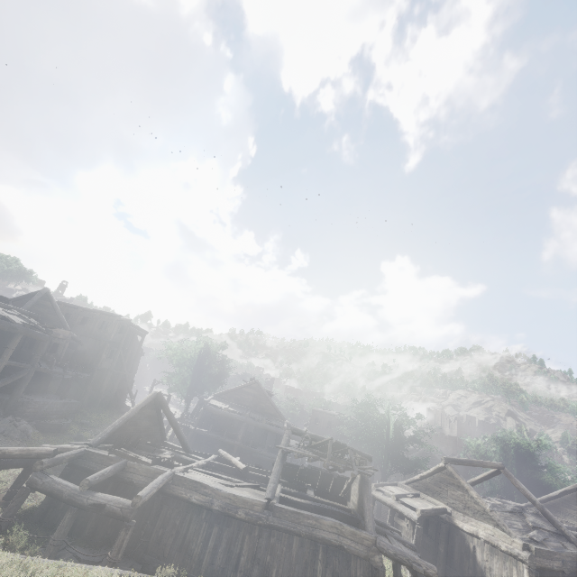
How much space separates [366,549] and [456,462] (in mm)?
11365

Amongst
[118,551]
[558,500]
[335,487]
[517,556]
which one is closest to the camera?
[118,551]

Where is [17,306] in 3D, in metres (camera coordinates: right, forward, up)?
(-24.21, 25.78, -1.57)

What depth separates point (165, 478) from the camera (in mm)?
12586

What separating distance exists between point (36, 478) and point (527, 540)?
77.0 ft

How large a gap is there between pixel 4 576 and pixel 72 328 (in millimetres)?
33077

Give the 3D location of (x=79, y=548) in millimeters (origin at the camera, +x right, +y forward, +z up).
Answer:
(-8257, 11414, -10290)

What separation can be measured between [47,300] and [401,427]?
1558 inches

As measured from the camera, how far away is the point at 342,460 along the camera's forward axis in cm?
1498

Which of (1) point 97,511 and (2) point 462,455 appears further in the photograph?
(2) point 462,455

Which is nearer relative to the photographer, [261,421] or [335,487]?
[335,487]

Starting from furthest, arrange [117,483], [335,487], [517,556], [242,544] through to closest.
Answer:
[335,487]
[517,556]
[117,483]
[242,544]

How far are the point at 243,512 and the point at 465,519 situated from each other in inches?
559

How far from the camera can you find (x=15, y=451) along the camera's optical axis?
39.3 feet

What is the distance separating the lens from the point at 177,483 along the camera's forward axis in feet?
42.4

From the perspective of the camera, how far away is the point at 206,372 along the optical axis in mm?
43906

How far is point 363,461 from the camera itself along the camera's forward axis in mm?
16766

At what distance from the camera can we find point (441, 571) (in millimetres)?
17141

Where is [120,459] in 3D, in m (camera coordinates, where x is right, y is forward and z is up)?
(-7.88, 13.52, -8.01)

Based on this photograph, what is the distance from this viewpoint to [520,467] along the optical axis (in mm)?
32969

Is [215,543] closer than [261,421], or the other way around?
[215,543]

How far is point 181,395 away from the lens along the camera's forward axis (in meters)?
41.0

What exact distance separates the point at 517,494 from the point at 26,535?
43.8m
